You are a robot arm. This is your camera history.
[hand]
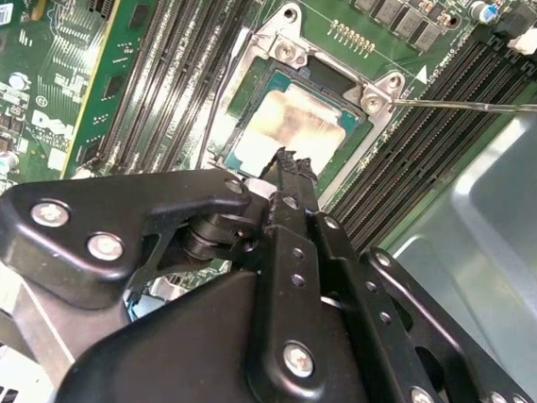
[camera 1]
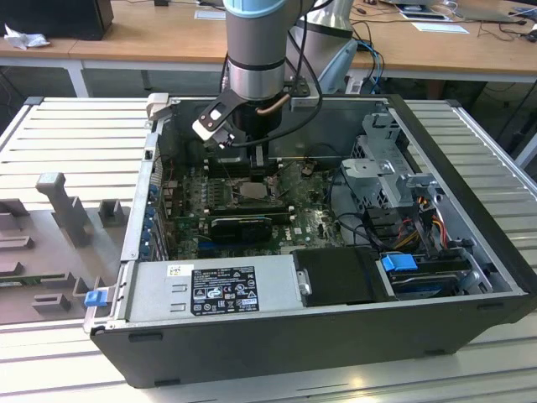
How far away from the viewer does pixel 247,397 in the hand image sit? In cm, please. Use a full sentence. The distance from the camera to pixel 247,397 in the hand image is 5.9 cm.
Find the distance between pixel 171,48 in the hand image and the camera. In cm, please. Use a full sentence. The estimated depth of pixel 171,48 in the hand image from the camera is 15.9 cm.
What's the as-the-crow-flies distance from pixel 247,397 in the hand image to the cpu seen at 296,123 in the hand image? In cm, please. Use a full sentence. Measured point to point, pixel 247,397 in the hand image and the cpu seen at 296,123 in the hand image are 13.4 cm apart.
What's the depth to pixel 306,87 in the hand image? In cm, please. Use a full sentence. The z-distance from the camera to pixel 306,87 in the hand image is 16.8 cm.
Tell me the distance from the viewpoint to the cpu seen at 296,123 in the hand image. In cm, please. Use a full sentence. Seen from the camera, the cpu seen at 296,123 in the hand image lies at a depth of 17.3 cm.
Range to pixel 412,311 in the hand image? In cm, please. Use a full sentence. From the lens, pixel 412,311 in the hand image is about 10.6 cm away.
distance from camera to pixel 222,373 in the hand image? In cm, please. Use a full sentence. Seen from the camera, pixel 222,373 in the hand image lies at a depth of 6.0 cm.
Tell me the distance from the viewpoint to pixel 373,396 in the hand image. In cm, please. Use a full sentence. Pixel 373,396 in the hand image lies at roughly 6.9 cm from the camera.
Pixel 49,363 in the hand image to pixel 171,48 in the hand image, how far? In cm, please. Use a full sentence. Measured point to point, pixel 49,363 in the hand image and pixel 171,48 in the hand image are 13.3 cm apart.
